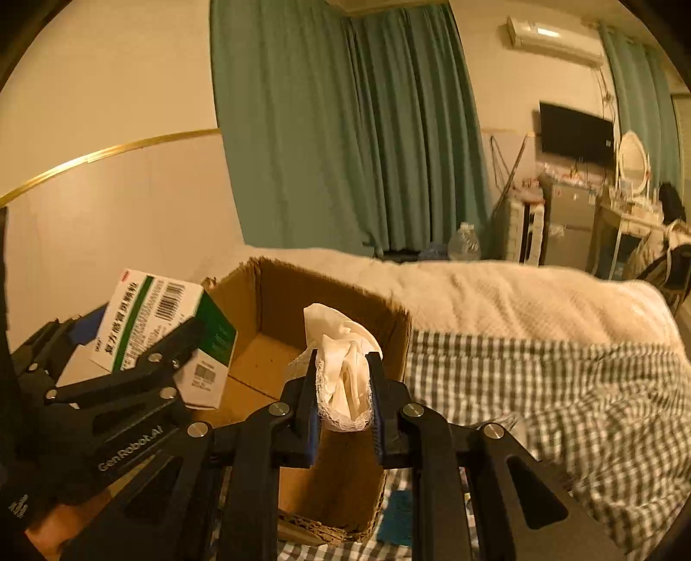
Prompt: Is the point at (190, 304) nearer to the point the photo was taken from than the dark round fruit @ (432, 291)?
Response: I can't tell, because I don't see any dark round fruit.

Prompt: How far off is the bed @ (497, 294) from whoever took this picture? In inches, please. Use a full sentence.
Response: In this image, the depth of the bed @ (497, 294) is roughly 18.2 inches.

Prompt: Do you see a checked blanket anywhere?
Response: yes

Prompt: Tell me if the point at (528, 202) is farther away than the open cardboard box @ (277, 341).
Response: yes

